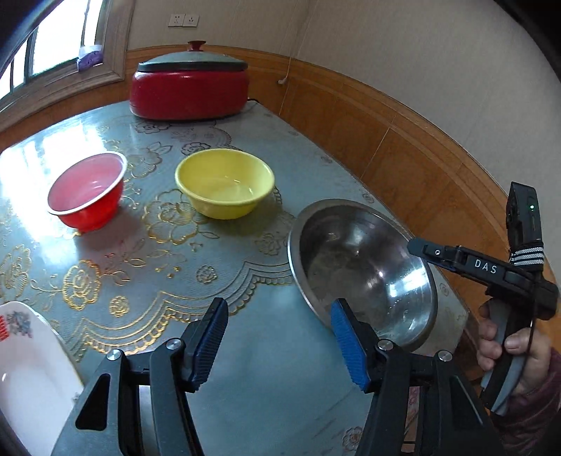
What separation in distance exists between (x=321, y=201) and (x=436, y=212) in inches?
35.85

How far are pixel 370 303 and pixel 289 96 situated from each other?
161.7 cm

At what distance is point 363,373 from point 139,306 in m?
0.184

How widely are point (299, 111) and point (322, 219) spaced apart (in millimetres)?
1438

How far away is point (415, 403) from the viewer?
6.03 inches

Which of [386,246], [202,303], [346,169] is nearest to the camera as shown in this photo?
[202,303]

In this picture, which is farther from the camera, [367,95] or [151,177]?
[367,95]

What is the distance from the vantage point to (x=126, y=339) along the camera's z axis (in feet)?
0.450

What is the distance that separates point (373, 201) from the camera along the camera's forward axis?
1.245 ft

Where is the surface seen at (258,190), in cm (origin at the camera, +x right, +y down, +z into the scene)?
(-2.6, -6.7, 26.4)

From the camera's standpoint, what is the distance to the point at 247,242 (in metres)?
0.238

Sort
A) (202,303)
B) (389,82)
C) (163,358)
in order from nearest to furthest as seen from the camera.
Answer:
(163,358) < (202,303) < (389,82)

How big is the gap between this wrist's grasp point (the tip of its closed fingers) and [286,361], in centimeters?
7.6

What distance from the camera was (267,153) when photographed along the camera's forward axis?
38.2 cm

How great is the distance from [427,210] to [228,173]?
38.64 inches

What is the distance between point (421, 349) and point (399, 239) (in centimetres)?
14.3

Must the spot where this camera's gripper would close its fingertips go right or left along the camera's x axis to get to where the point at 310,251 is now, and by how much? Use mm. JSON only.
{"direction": "right", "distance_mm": 34}

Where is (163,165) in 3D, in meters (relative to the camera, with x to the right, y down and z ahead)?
(-0.183, -0.124, 0.288)

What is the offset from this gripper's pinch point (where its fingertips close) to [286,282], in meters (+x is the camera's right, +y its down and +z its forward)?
(0.008, 0.004, 0.089)

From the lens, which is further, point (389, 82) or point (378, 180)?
point (378, 180)

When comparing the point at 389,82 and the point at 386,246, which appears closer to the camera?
the point at 386,246

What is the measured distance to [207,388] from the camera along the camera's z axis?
0.446ft

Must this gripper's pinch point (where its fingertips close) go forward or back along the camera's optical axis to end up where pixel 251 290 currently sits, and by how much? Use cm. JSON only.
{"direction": "forward", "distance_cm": 7.2}

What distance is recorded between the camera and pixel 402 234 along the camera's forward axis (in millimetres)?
238

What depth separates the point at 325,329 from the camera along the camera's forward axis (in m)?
0.195

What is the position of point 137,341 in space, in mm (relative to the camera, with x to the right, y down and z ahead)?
(-121, 83, 140)

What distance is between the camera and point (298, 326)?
192mm
